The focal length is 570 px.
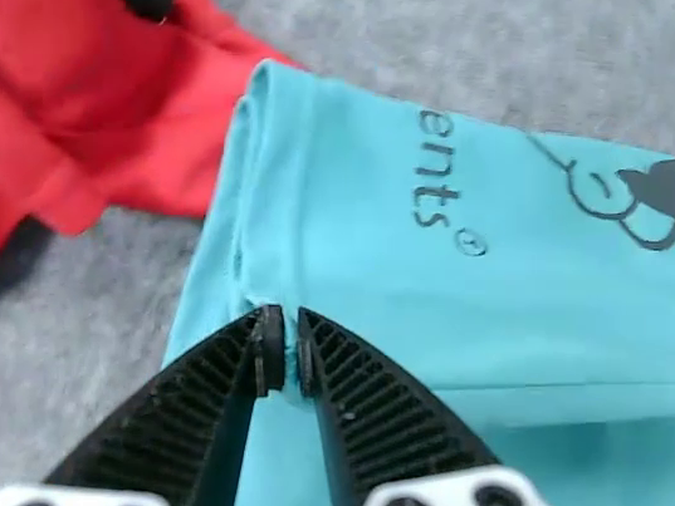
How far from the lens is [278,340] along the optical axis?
12.1cm

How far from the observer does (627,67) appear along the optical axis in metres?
0.23

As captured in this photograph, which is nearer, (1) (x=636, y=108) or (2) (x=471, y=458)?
(2) (x=471, y=458)

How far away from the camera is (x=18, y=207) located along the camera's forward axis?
19.2 cm

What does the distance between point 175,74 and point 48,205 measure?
2.56 inches

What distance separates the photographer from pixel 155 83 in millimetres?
205

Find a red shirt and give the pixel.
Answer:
(37, 98)

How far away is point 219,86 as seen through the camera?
20.8cm

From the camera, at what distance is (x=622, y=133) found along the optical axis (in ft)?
0.73

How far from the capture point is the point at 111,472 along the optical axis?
81 mm

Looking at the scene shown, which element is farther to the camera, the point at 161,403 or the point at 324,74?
the point at 324,74

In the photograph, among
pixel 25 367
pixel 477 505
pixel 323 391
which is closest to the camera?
pixel 477 505

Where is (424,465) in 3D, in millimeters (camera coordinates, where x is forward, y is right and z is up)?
(84, 12, -30)

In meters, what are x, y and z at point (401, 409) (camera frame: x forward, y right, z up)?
(0.096, 0.010, -0.026)

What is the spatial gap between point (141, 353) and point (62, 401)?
3.1cm

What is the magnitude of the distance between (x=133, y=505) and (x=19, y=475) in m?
0.16

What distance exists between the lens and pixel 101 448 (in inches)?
3.35

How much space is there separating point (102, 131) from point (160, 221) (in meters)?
0.04
